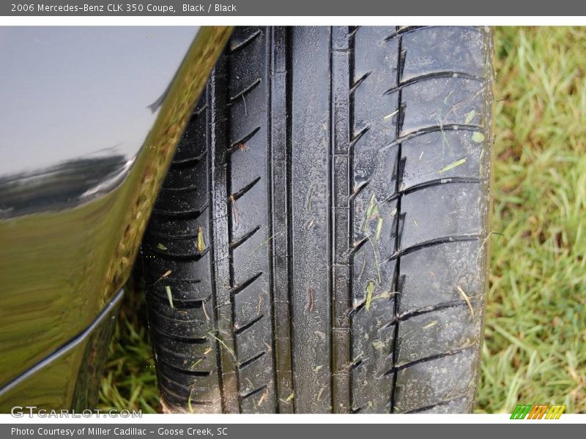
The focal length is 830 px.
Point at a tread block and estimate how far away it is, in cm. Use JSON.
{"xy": [444, 51], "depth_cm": 55.8}
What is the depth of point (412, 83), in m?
0.557
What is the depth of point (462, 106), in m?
0.564
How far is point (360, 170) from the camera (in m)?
0.564
